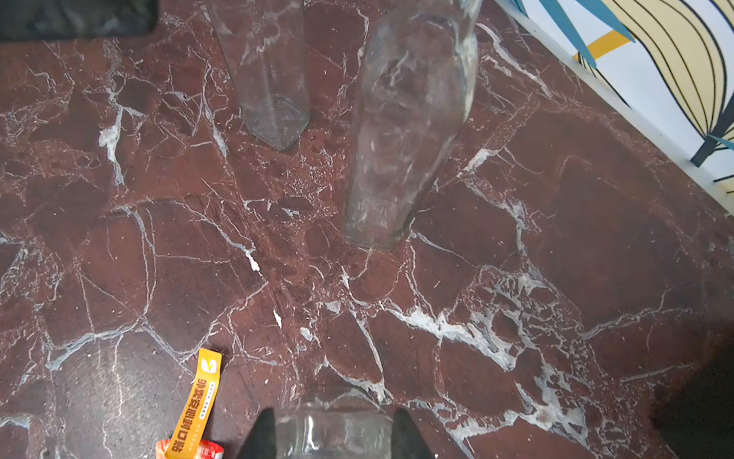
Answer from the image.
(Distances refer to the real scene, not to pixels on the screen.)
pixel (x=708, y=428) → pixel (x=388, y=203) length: 25.5 cm
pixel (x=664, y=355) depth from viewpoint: 33.7 cm
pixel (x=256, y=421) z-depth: 9.2 cm
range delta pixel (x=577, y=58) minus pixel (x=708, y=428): 19.2 cm
